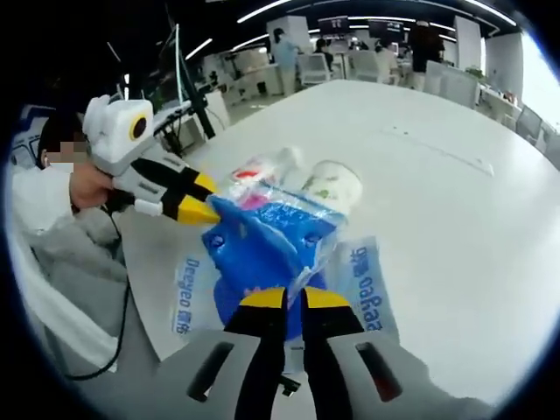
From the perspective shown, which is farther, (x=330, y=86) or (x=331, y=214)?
(x=330, y=86)

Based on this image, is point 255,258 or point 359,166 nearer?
point 255,258

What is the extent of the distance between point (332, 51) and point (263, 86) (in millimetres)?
2223

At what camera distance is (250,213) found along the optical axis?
0.176m

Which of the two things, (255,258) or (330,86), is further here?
(330,86)

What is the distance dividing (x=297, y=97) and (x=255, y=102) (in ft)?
11.555

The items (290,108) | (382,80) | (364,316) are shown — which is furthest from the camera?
(382,80)

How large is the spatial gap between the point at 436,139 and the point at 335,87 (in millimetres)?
594

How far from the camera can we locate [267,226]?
158mm

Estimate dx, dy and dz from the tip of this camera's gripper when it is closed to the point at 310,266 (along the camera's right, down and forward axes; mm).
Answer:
(4, -10, 3)

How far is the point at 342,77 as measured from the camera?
2462 mm

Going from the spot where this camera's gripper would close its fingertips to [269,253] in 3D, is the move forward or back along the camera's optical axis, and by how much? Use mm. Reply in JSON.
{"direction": "forward", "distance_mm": 21}

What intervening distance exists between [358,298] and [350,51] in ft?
10.216

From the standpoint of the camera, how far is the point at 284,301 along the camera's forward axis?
0.299 feet

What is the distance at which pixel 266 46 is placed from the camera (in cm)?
346.0

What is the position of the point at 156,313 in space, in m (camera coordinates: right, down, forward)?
(-0.185, 0.152, 0.172)

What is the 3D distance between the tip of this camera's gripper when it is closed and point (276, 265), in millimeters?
28

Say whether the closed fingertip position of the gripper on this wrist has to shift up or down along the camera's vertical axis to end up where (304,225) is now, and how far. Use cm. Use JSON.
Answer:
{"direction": "up", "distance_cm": 3.8}

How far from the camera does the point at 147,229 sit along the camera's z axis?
296 millimetres

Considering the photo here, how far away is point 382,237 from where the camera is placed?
196 millimetres

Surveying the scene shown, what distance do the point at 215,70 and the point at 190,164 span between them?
5.116 metres

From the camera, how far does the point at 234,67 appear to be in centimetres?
380.9

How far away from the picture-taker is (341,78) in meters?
2.444

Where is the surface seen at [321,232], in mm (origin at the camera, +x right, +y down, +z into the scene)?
(26, 23, 147)

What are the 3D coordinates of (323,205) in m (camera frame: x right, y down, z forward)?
(0.032, 0.001, 0.176)

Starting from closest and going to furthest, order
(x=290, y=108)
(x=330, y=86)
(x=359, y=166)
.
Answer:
(x=359, y=166), (x=290, y=108), (x=330, y=86)

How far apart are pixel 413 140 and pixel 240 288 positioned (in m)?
0.417
